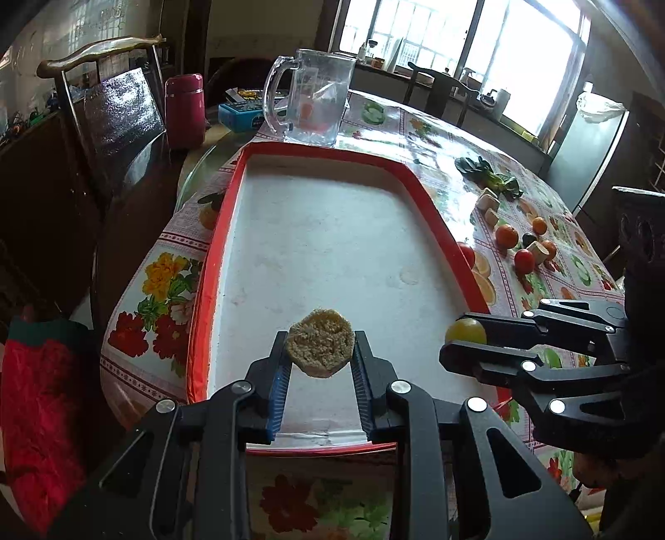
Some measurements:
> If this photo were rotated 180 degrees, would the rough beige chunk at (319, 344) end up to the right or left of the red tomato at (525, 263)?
right
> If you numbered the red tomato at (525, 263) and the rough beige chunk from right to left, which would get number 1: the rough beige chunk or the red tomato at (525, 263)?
the red tomato
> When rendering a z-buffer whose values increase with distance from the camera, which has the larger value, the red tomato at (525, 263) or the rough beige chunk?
the red tomato
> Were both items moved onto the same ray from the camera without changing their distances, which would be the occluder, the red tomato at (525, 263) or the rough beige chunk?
the rough beige chunk
